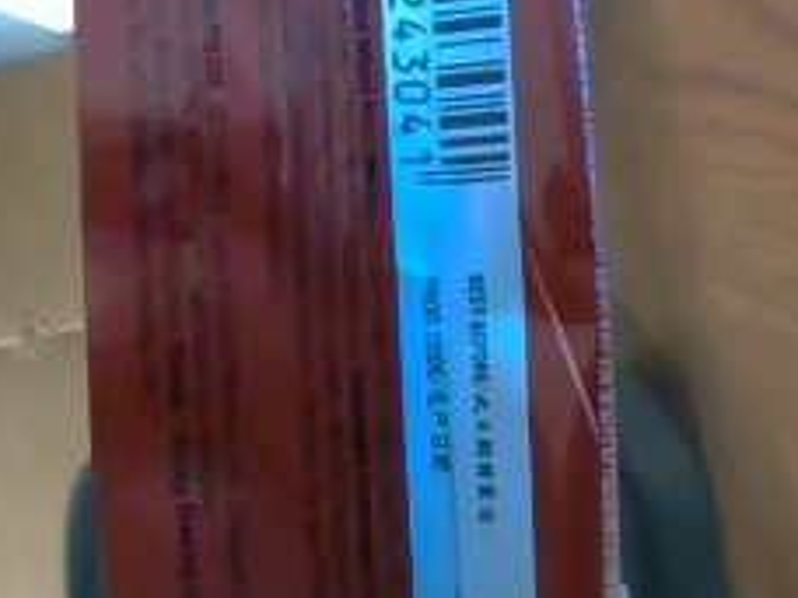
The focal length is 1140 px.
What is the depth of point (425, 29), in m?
0.07
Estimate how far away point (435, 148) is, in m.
0.07
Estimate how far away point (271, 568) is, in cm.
7.3
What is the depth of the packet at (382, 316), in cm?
7.5
